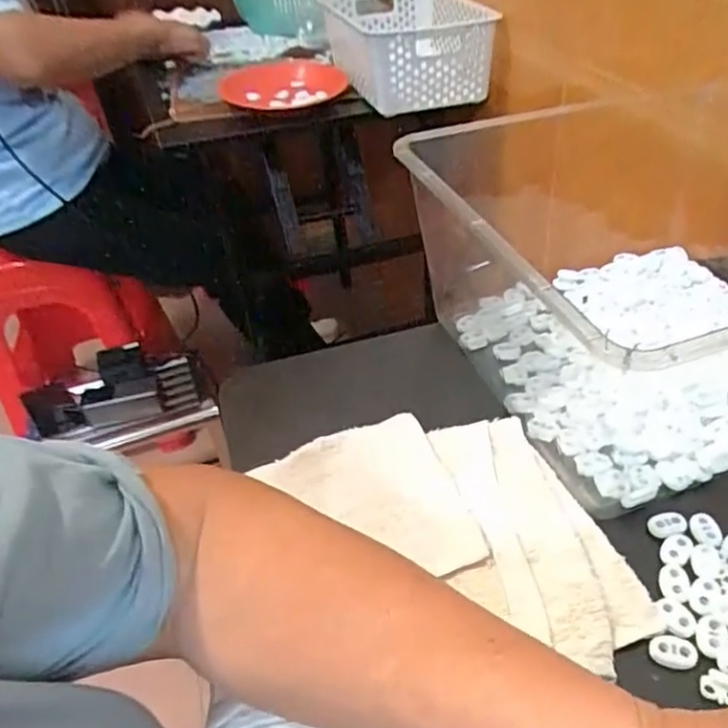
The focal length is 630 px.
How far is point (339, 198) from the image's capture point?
1.138 m

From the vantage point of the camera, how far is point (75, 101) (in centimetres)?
116.7

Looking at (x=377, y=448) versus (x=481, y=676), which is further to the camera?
(x=377, y=448)

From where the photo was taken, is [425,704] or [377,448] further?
[377,448]

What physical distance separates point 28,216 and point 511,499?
1.112 meters

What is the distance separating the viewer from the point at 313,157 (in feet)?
3.424

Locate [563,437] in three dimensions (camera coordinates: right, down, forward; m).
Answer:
(0.135, 0.050, 0.411)

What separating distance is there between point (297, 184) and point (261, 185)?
0.063m

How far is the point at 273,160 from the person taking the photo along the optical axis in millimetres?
1060

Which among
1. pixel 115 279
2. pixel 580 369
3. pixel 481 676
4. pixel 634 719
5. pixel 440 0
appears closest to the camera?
pixel 634 719

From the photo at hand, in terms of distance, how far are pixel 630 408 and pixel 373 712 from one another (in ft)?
0.918

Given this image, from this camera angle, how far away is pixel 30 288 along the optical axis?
4.277 feet

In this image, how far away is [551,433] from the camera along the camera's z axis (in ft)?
1.366

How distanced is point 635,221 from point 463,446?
76.9cm

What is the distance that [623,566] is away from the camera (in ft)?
1.072

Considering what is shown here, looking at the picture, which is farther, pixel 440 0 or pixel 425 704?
pixel 440 0

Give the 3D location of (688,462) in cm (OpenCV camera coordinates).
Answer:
(20.5, 6.2, 37.6)

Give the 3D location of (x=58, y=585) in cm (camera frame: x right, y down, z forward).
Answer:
(-11.0, 8.2, 23.7)

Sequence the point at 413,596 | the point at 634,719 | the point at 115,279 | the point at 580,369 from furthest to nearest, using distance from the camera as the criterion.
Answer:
the point at 115,279, the point at 580,369, the point at 413,596, the point at 634,719

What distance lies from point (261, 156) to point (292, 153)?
5.2cm

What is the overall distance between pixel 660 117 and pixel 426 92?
33.9cm

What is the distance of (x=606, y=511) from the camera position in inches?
14.28

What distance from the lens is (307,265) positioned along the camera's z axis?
131.2cm
